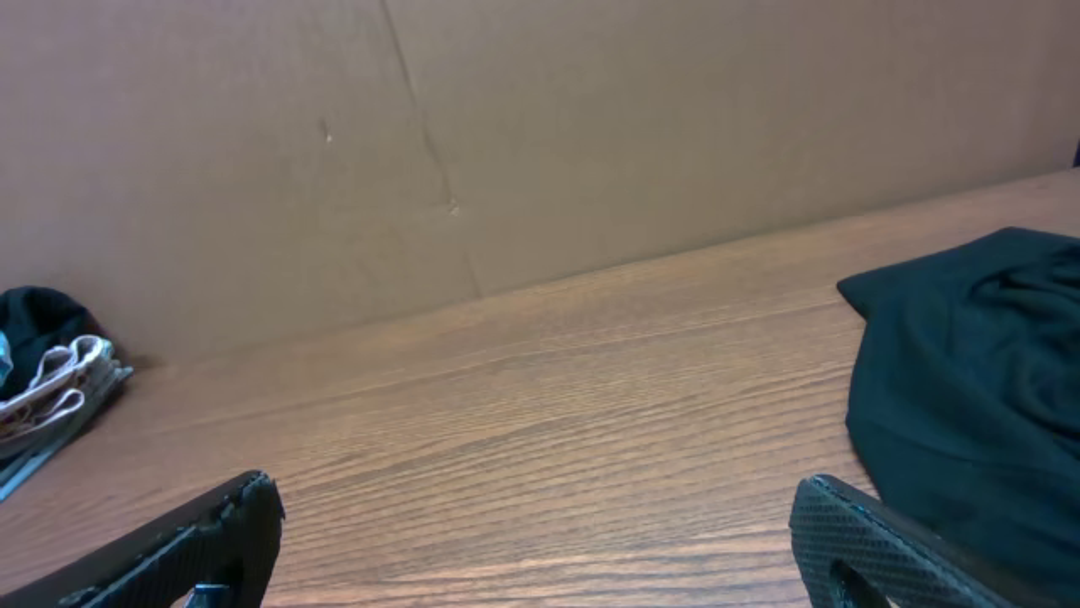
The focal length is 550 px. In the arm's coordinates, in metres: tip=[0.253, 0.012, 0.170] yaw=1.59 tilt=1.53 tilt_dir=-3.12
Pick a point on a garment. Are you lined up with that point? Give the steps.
Garment: pixel (966, 380)
Going straight down, the gripper lands: below the image
Gap right in the image ≈ 0.217 m
Gap up in the image ≈ 0.195 m
Image right, in the arm's axes = (cos(yaw), sin(yaw)) = (cos(1.59), sin(1.59)) = (-0.019, 1.000)
Image up, in the arm's axes = (-sin(yaw), cos(yaw)) = (-1.000, -0.019)
Move = gap right · image right + gap up · image up = 0.217 · (-0.019, 1.000) + 0.195 · (-1.000, -0.019) = (-0.199, 0.213) m
Target = tip + move = (0.253, 0.012) + (-0.199, 0.213) = (0.054, 0.225) m
Length of the move = √((-0.199)² + 0.213²) = 0.291 m
Lined up (within 0.02 m)? 0.291 ≥ 0.02, so no
